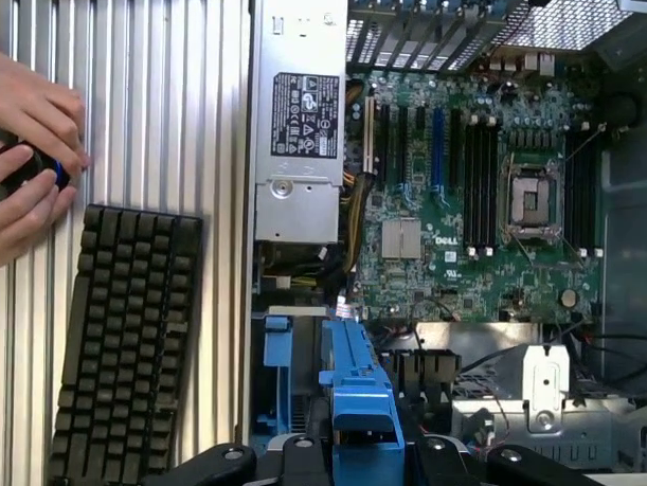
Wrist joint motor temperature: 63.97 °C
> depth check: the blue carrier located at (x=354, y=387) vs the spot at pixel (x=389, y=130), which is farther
spot at pixel (x=389, y=130)
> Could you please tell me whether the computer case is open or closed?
The computer case is open, with its internal parts exposed.
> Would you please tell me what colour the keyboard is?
The keyboard is black.
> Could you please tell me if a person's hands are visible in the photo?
Yes, a person's hands are visible at the left side of the photo.
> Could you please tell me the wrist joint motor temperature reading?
It is 63.97 °C.
